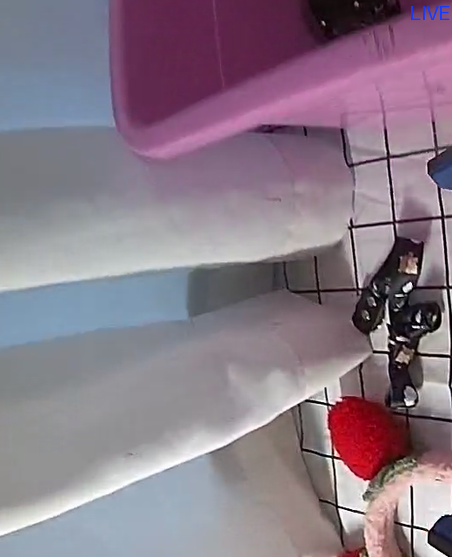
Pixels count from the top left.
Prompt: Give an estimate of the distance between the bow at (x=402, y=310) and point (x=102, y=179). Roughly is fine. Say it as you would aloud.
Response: Twenty centimetres

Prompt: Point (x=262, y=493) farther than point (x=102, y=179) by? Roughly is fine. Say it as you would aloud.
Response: Fourteen centimetres

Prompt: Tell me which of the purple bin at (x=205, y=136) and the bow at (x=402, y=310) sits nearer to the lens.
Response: The purple bin

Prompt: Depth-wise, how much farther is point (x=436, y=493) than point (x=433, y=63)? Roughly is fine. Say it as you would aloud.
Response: Twenty centimetres

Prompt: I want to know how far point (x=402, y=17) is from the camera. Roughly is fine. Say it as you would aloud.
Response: Thirteen centimetres

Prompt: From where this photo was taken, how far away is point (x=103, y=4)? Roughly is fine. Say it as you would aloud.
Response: Thirty-one centimetres

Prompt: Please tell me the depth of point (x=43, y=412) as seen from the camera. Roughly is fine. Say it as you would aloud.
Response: Twenty-six centimetres

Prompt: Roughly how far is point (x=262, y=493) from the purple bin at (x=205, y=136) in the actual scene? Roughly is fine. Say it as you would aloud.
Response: Twenty-nine centimetres

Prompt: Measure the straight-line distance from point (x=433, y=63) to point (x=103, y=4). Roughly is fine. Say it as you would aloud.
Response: Twenty-four centimetres

